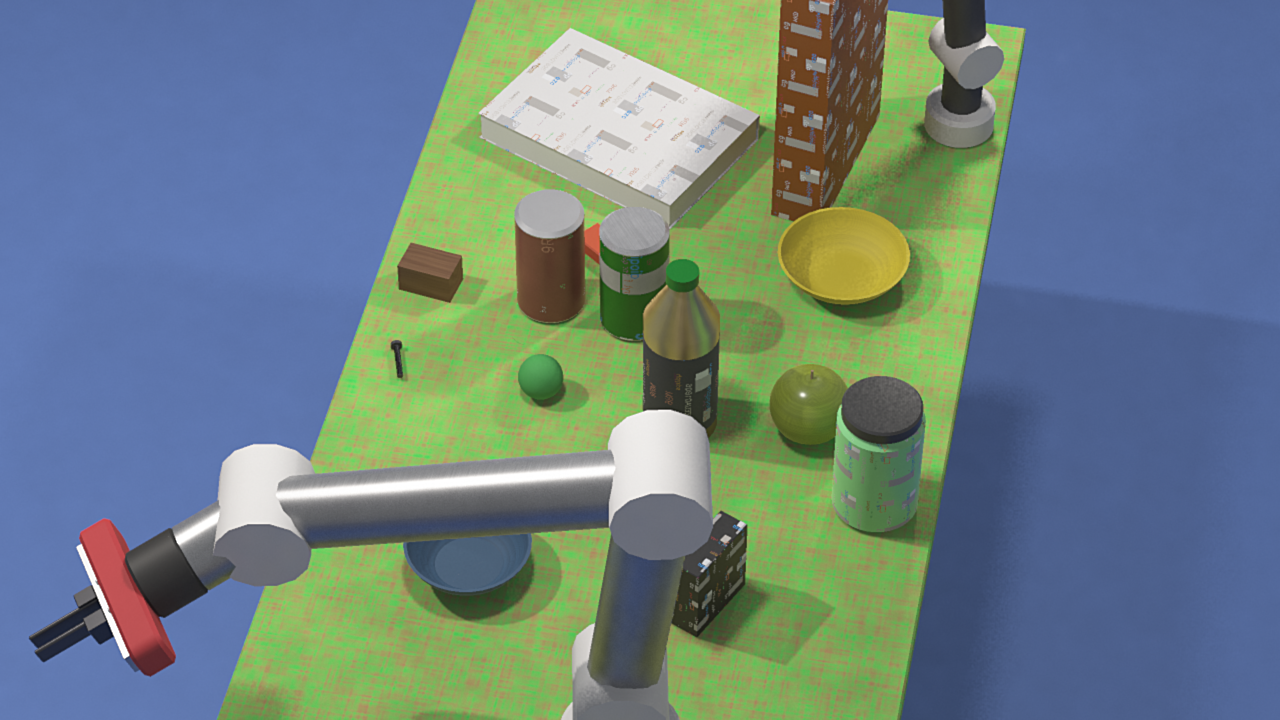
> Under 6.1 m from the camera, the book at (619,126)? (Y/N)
Y
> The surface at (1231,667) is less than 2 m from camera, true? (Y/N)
N
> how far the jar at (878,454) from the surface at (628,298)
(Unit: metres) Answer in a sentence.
A string stretched from the jar at (878,454) to the surface at (628,298) would measure 0.33 m.
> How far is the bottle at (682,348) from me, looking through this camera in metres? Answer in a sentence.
The camera's distance to the bottle at (682,348) comes out to 2.99 m.
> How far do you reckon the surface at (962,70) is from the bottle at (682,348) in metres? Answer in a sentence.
A string stretched from the surface at (962,70) to the bottle at (682,348) would measure 0.49 m.
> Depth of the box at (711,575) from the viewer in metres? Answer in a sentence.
The z-distance from the camera to the box at (711,575) is 2.90 m.
